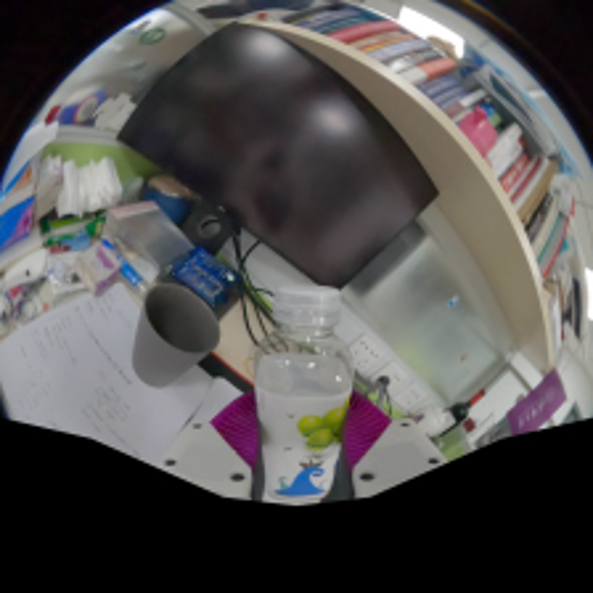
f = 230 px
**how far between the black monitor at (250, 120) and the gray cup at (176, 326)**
Looks like 32.9 centimetres.

